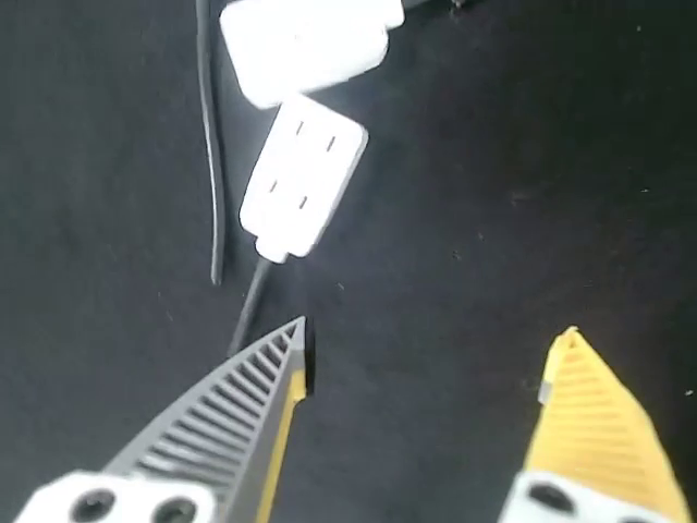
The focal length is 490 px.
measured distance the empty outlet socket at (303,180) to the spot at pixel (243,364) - 74 millimeters
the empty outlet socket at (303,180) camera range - 163 millimeters
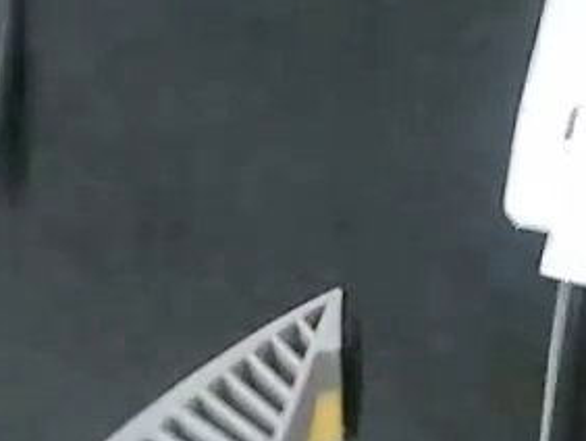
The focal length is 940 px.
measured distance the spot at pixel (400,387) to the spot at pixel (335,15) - 73 millimeters
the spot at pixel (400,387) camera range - 180 millimeters
